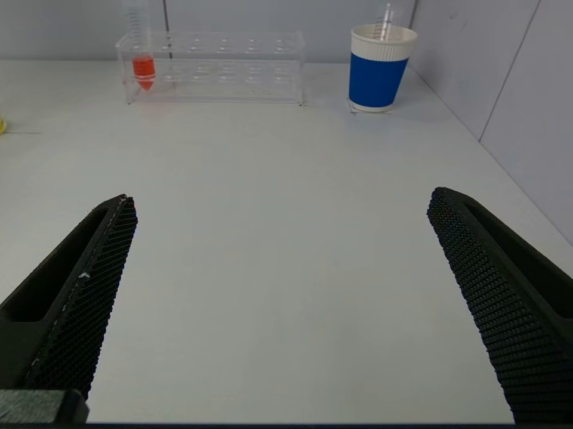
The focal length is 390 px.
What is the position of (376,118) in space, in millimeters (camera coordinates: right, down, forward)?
(113, -122, 503)

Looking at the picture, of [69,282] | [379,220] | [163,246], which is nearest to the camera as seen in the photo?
[69,282]

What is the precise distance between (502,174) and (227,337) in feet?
1.093

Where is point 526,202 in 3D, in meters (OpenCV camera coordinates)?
(0.221, -0.011, 0.379)

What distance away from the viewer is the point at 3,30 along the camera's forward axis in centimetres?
60.2

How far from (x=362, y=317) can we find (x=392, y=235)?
0.092 meters

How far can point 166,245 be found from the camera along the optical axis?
301mm

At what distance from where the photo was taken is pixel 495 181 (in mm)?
403

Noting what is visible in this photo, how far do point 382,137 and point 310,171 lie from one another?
119 millimetres

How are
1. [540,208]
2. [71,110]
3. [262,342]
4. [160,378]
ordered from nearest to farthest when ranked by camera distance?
[160,378] → [262,342] → [540,208] → [71,110]

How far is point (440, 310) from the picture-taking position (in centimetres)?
27.1

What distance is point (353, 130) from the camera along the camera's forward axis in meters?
0.473

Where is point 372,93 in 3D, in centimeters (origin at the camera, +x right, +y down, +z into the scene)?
(10.6, -15.1, 49.6)

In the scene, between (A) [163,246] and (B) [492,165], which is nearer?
(A) [163,246]

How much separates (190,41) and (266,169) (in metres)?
0.372

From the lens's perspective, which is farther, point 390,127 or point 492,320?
point 390,127

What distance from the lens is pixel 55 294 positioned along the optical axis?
8.6 cm

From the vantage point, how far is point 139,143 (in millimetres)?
424

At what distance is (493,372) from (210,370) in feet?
0.548

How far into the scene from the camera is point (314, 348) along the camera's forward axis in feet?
0.788

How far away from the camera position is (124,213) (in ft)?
0.374

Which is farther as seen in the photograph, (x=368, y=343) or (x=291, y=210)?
(x=291, y=210)

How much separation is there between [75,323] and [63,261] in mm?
19
